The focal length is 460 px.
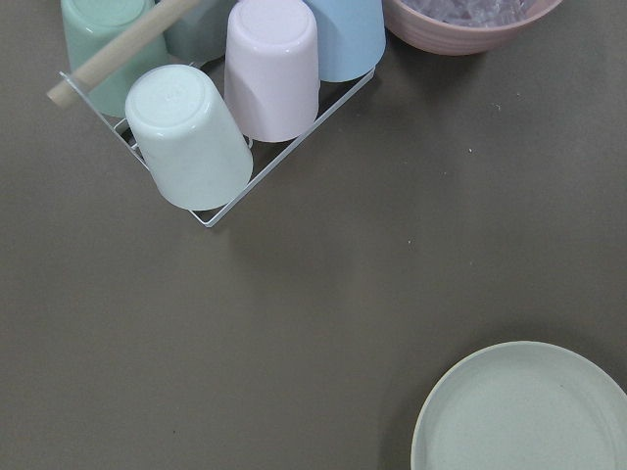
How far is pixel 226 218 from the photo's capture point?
16.88 inches

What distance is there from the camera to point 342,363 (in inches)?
15.94

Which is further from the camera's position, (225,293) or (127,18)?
(225,293)

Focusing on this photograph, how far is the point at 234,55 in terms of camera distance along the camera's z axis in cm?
30.0

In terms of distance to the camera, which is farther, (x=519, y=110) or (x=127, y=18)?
(x=519, y=110)

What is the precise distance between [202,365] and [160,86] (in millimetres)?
240

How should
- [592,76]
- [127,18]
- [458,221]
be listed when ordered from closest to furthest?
[127,18]
[458,221]
[592,76]

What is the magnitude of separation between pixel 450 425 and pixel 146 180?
355mm

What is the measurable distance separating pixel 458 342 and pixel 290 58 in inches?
11.03

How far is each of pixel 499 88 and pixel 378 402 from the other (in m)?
0.33

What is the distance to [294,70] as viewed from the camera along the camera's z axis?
11.97 inches

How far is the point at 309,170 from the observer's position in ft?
1.44

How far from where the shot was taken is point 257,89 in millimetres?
310

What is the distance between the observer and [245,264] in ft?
1.38

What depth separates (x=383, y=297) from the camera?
41.7 centimetres

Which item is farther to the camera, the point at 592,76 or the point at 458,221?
the point at 592,76

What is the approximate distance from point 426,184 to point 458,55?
12.4 cm

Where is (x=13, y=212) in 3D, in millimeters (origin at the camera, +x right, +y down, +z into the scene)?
(-282, -23, 427)

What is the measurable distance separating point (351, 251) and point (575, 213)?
218 millimetres

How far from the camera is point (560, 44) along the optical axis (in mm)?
468

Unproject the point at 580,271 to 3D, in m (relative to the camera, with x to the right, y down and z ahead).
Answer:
(0.248, 0.032, 0.424)

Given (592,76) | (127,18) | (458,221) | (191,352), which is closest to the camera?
(127,18)

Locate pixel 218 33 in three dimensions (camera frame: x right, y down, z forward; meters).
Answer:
(-0.074, -0.160, 0.357)
